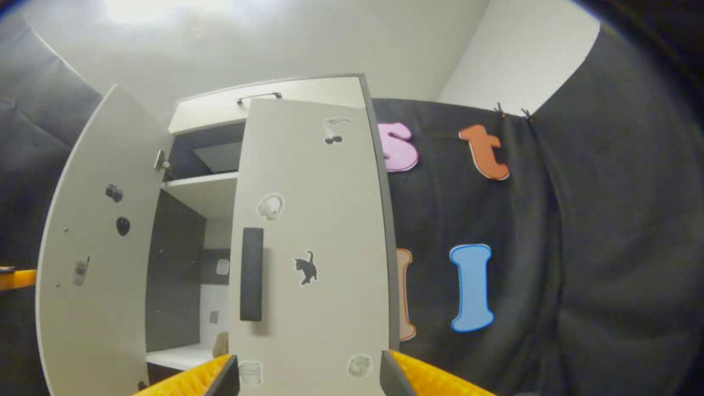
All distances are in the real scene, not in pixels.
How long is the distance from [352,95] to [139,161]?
1.705 ft

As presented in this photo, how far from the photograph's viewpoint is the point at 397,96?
2323 millimetres

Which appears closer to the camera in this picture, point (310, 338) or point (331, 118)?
point (310, 338)

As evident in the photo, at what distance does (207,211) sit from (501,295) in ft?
3.27

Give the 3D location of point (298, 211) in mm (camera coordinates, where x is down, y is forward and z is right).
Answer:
(24, 423, -85)

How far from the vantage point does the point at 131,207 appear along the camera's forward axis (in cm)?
40.2

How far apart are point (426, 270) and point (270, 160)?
23.87 inches

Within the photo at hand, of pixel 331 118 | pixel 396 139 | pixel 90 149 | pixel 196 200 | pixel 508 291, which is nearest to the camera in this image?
pixel 90 149

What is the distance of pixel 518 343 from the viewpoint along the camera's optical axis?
70.1 centimetres

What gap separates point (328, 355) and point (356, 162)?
0.38 m

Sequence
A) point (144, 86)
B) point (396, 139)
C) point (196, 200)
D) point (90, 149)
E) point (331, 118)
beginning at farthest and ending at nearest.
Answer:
1. point (144, 86)
2. point (396, 139)
3. point (196, 200)
4. point (331, 118)
5. point (90, 149)

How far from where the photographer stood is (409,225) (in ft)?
2.79

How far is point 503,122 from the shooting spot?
1.08m

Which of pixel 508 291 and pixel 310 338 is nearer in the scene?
pixel 310 338

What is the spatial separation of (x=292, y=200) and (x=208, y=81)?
6.666 feet

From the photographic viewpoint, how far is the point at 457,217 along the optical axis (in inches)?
34.37

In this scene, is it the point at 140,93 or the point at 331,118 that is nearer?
the point at 331,118

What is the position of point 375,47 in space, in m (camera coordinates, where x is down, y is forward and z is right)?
(-1.314, 1.774, 0.231)

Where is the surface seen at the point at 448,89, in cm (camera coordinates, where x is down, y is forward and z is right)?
(-111.5, 212.6, 87.2)

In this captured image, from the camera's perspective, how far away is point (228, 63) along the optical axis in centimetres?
167.9

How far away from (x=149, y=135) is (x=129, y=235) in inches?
10.44

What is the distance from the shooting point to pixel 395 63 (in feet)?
6.37

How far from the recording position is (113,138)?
0.35 m
